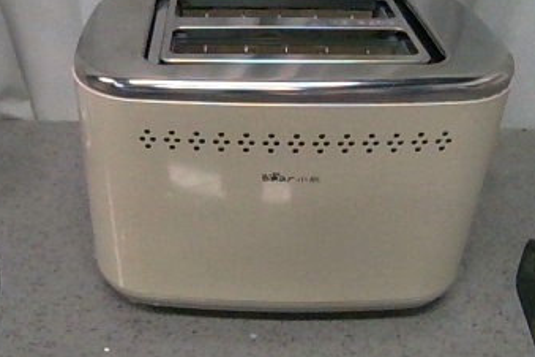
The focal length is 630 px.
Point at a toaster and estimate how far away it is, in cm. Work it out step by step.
Pixel: (289, 139)
Opposite edges: (84, 148), (491, 148)
Apparent size = 491 − 84 = 407 px
Physical size ≈ 22.6 cm
Distance = focal length × physical size / apparent size = 630 × 22.6 / 407 = 35.0 cm
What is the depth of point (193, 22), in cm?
38.1
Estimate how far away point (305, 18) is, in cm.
41.5
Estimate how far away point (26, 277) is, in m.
0.447
